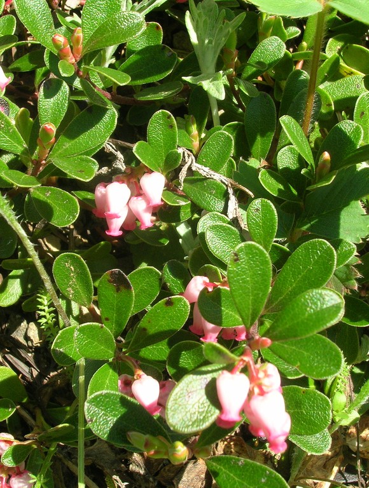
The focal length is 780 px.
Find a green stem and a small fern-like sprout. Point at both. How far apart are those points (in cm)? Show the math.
Green stem: pixel (313, 68), depth ≈ 19.8 cm
Small fern-like sprout: pixel (46, 315), depth ≈ 20.5 cm
Gap in the image plane ≈ 9.4 cm
Depth gap = 20.5 - 19.8 = 0.7 cm
Total distance = √(gap in the image plane² + depth gap²) = √(9.4² + 0.7²) = 9.4 cm
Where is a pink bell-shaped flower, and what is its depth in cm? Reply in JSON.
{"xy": [269, 419], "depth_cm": 14.6}
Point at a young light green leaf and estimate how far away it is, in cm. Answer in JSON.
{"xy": [249, 280], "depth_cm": 15.6}
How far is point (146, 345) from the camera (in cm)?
18.1
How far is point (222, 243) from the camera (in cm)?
18.1
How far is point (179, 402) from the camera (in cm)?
14.8
